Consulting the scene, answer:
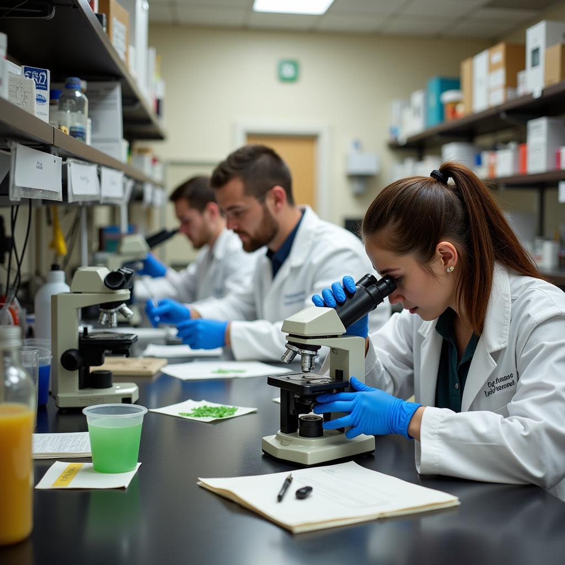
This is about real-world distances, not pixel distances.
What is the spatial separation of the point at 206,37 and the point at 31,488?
17.1ft

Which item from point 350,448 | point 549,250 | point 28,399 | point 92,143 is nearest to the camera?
point 28,399

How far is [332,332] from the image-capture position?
3.87 feet

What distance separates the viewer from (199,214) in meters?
3.87

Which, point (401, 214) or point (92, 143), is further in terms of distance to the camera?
point (92, 143)

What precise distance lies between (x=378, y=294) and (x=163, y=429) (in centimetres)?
56

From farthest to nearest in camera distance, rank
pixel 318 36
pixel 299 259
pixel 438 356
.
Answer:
pixel 318 36, pixel 299 259, pixel 438 356

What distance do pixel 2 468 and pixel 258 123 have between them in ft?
16.6

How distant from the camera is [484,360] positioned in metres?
1.32

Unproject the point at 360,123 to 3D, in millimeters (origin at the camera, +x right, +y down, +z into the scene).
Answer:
(708, -1449, 5711)

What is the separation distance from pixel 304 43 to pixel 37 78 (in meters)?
4.63

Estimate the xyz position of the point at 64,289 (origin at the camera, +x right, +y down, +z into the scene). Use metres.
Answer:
(-0.63, 0.02, 1.82)

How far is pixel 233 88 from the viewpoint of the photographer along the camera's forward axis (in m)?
5.53

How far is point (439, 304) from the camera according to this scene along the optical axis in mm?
1368

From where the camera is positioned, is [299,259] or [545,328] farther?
[299,259]

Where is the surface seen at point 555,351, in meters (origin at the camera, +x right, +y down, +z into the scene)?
(0.51, 0.13, 1.16)

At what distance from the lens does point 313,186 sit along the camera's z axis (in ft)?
19.1

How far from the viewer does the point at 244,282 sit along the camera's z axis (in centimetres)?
342

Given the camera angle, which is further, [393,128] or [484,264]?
[393,128]

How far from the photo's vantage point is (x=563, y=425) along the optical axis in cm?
110

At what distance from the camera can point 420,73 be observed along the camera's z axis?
5.72m

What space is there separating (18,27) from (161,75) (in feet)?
13.2

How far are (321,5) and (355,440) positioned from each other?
4361 millimetres
